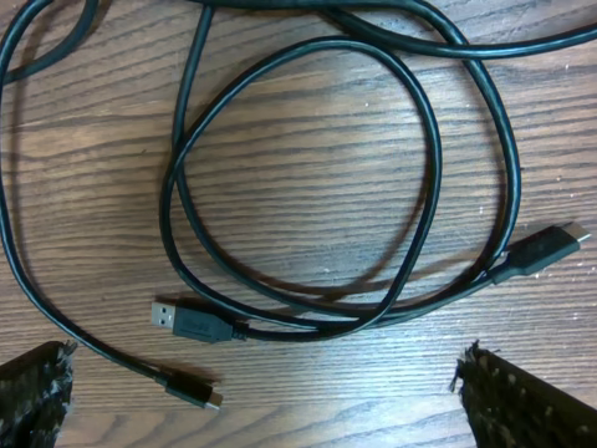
What's the distance to the small plug at <194, 395> from the camera position? -> That's 206 millimetres.
How far away from the viewer does the surface at <383, 140> sit? -> That's 163 millimetres.
For the log: distance between the small plug at <194, 395> and the USB plug at <178, 322>? -> Approximately 44 millimetres.
Guess how far the USB plug at <178, 322> is from the lens. -> 192 millimetres, roughly.
